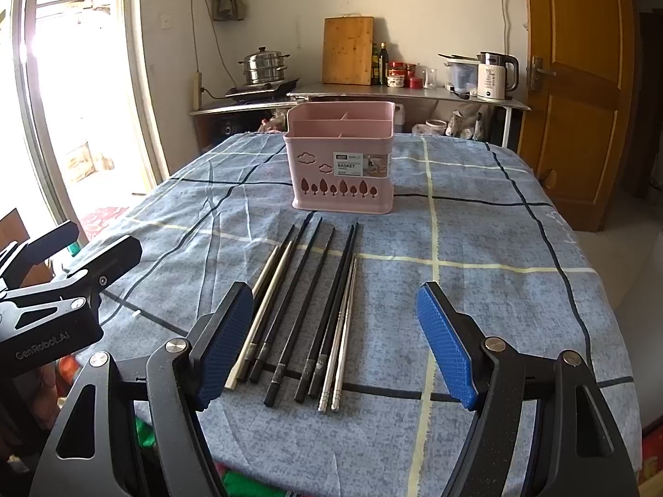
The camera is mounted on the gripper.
To move the blue checked cloth @ (471, 223) away from the middle of the image, do I slide it right or left? -> Right
To get the blue checked cloth @ (471, 223) out of the picture by the shortest sideways route, do I slide it left or right? -> Right
